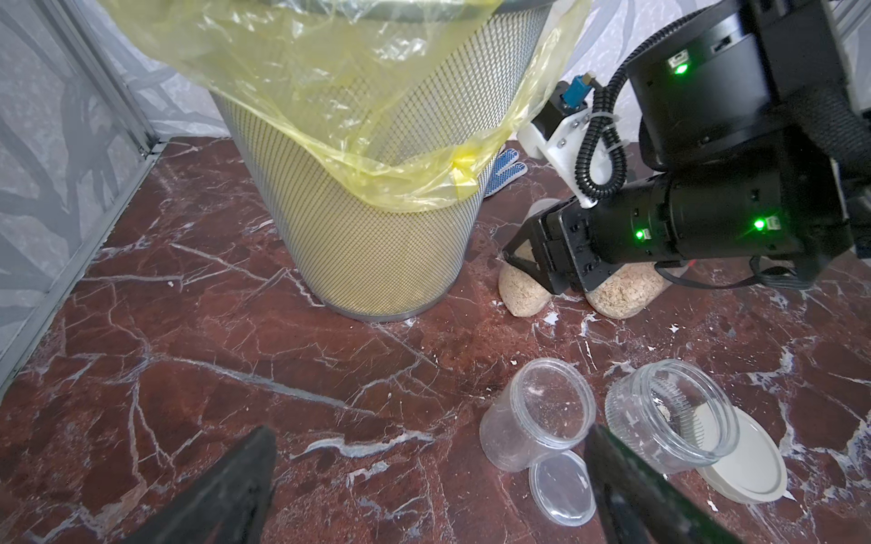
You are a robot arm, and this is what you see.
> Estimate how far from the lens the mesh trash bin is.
roughly 0.260 meters
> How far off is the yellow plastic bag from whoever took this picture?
roughly 0.131 meters
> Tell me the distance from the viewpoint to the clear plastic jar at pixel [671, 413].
roughly 0.314 meters
